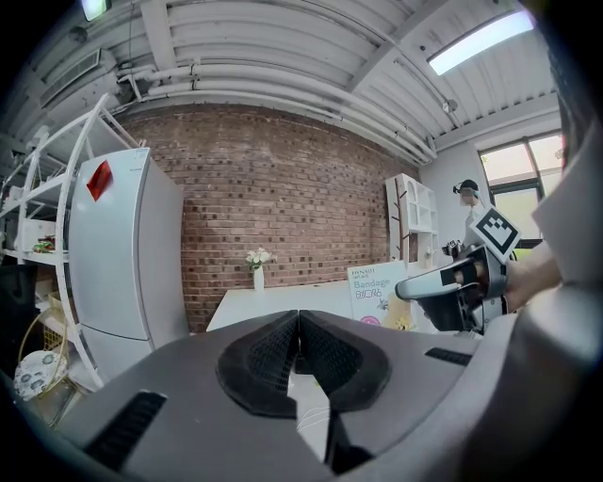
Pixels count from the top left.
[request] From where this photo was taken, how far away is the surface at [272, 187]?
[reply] About 1.20 m
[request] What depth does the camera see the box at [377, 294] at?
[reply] About 0.18 m
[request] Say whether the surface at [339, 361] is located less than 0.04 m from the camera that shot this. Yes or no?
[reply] No
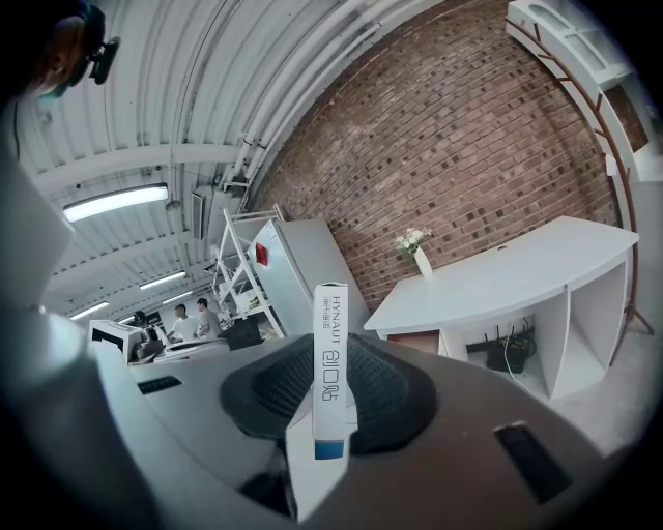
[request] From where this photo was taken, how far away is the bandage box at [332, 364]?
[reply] About 0.10 m
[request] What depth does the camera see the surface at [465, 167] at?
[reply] About 0.69 m
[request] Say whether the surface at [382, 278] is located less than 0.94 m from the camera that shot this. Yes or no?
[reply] No
